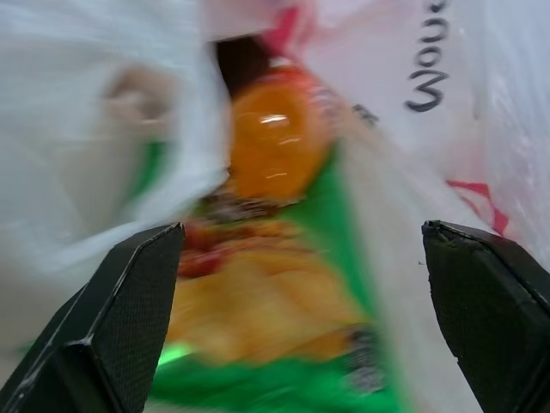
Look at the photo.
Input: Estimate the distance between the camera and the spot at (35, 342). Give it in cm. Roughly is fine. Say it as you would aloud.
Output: Six centimetres
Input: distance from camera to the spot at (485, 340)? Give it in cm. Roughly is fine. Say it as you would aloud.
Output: Seven centimetres
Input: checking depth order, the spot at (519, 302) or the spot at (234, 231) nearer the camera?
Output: The spot at (519, 302)
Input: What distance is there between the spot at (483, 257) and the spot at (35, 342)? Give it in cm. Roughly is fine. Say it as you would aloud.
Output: Nine centimetres
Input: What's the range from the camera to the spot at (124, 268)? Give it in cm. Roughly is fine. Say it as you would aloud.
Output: Seven centimetres
